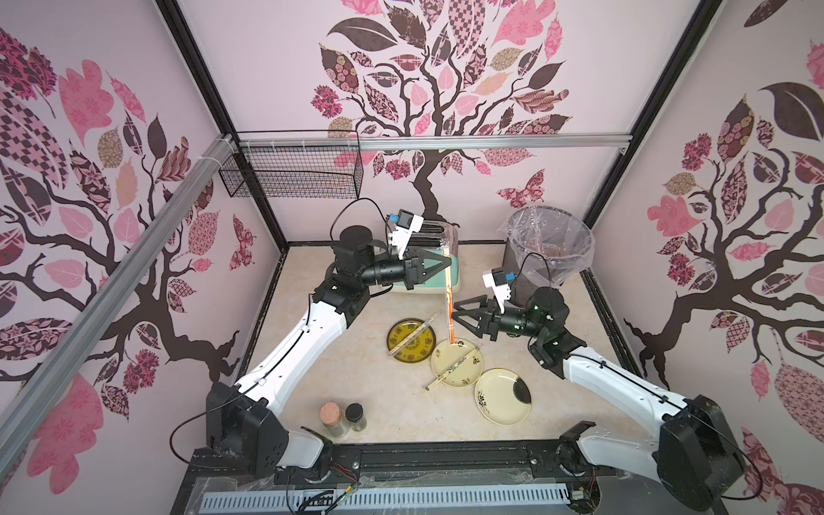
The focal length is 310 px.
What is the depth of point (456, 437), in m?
0.80
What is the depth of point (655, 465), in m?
0.48
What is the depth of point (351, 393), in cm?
87.4
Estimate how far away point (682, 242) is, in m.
0.80
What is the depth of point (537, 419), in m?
0.82
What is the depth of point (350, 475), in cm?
72.9
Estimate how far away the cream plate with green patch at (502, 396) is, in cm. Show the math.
Actual size ≈ 14.9 cm
Opposite edges: (502, 368), (502, 425)
Apparent size = 425 - 368 = 57 px
Depth = focal length × actual size / apparent size = 310 × 14.9 / 57 = 81.0 cm
